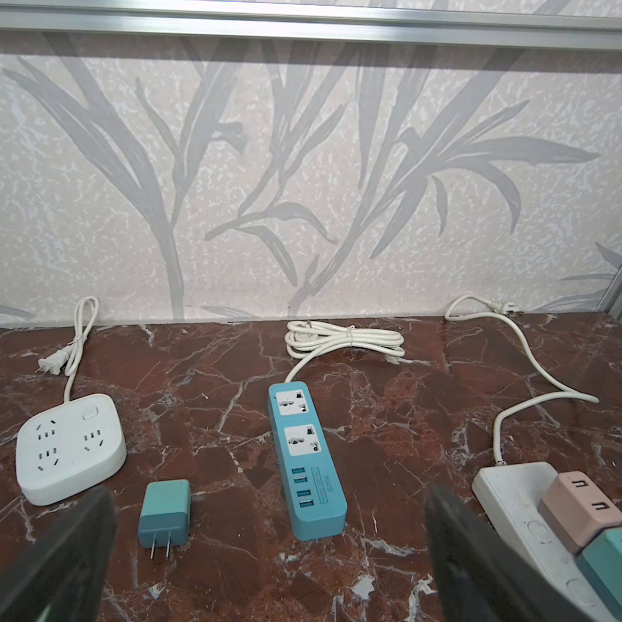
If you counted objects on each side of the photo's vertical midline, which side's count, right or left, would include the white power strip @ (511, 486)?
Right
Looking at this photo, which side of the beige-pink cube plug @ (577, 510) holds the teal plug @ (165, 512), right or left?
Left
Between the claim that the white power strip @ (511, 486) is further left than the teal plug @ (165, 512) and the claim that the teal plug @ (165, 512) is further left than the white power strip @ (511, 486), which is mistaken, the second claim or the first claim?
The first claim
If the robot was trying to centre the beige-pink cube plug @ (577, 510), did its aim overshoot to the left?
Yes
